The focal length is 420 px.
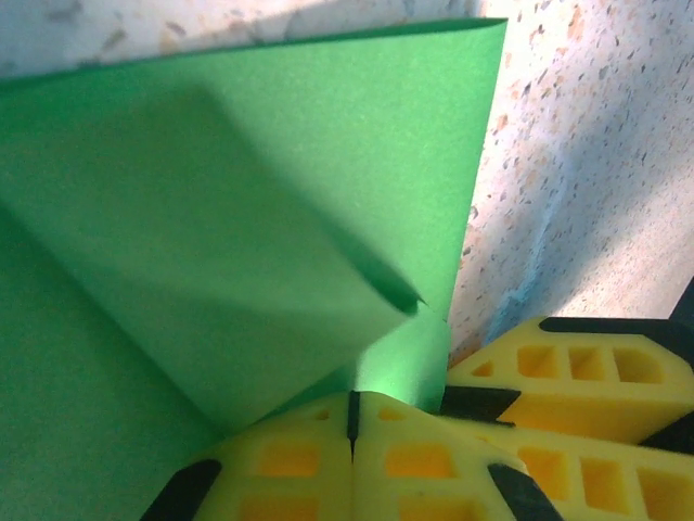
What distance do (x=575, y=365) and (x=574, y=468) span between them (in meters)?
0.036

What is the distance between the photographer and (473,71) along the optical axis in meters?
0.065

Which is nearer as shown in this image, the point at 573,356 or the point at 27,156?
the point at 27,156

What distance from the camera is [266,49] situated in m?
0.047

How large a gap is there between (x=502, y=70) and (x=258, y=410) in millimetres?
76

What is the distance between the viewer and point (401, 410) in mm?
79

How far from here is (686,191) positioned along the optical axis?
24.1 centimetres

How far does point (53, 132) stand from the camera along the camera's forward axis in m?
0.036

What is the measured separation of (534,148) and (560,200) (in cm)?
3.2

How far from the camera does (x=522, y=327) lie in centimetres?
12.6

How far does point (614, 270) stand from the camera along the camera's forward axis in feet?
0.688

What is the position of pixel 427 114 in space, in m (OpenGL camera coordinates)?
(0.012, 0.022, -0.064)

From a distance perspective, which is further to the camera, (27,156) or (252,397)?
(252,397)

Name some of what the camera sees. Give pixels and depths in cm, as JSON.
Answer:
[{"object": "paper", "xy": [271, 195], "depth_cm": 5.3}]

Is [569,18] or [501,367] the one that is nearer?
[569,18]

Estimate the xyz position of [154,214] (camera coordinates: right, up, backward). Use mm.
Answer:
(-20, 5, -45)

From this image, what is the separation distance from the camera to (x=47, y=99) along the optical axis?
36 mm
